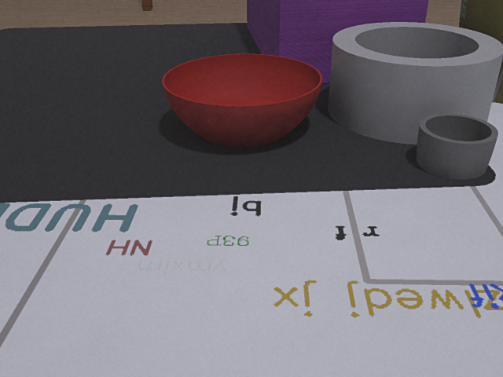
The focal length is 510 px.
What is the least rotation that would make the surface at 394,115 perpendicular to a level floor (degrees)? 0
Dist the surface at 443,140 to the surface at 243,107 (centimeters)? 10.5
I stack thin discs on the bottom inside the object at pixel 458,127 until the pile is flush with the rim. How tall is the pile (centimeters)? 1.6
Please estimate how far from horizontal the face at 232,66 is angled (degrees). 74
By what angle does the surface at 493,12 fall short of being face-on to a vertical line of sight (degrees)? 87
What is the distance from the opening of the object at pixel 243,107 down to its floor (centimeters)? 2.8
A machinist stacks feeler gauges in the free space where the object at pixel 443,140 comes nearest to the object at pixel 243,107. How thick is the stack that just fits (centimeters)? 6.0
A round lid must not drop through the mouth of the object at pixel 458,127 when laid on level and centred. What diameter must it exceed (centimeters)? 3.4
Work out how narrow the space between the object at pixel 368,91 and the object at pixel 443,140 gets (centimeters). 0.4
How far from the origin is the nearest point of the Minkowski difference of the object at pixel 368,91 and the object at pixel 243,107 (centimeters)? 1.1
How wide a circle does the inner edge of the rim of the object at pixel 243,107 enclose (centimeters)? 9.6
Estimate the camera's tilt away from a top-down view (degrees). 59
